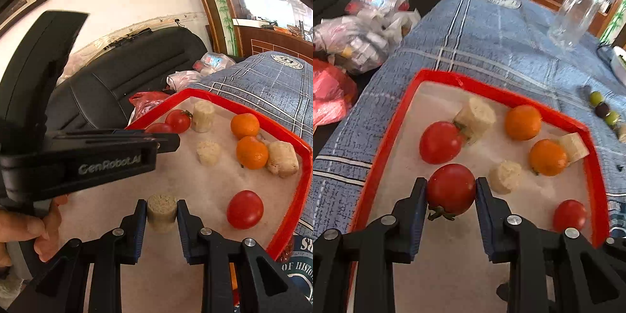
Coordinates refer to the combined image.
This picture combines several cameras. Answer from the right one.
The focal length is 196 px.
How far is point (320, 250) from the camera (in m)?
0.054
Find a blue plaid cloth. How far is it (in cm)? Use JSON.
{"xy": [476, 30], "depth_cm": 29.4}
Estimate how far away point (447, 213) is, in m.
0.103
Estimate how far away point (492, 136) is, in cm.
17.7
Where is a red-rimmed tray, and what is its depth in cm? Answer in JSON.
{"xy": [492, 90], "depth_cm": 17.9}
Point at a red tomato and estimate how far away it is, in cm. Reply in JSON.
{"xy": [450, 194], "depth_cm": 10.2}
